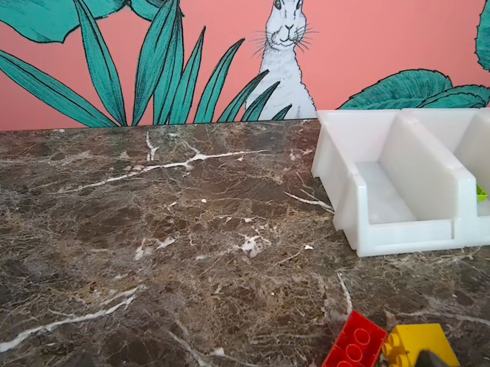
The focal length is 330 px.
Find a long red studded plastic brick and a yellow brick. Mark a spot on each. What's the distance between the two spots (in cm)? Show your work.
Long red studded plastic brick: at (351, 360), depth ≈ 24.8 cm
Yellow brick: at (409, 339), depth ≈ 25.9 cm
Difference across the image ≈ 5.1 cm
Depth difference = 25.9 − 24.8 = 1.1 cm
Straight-line distance = √(difference across the image² + depth difference²) = √(5.1² + 1.1²) = 5.2 cm
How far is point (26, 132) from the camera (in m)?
0.479
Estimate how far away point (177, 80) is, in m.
0.515
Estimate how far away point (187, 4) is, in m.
0.455
